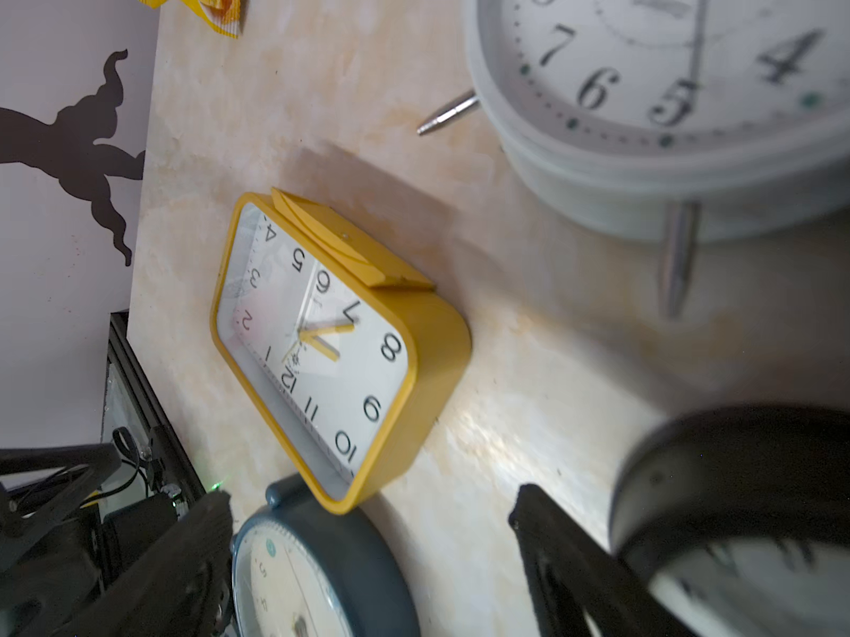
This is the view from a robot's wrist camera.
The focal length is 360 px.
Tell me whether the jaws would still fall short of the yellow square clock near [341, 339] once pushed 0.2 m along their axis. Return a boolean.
False
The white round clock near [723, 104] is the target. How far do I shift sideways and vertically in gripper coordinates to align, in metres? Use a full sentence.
The in-plane displacement from the gripper axis to the white round clock near [723, 104] amounts to 0.067 m to the right and 0.090 m up.
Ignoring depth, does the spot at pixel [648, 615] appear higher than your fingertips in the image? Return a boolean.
False.
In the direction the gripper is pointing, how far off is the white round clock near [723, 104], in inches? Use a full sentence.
Along the gripper's pointing direction, the white round clock near [723, 104] lies ahead of the fingertips by 0.6 in.
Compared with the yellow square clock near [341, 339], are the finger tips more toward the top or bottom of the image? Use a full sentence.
The finger tips are closer to the bottom edge than the yellow square clock near [341, 339].
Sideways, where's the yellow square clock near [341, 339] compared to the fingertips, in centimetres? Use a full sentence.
The TCP must translate sideways to align with the yellow square clock near [341, 339], by 1.6 cm to the left.
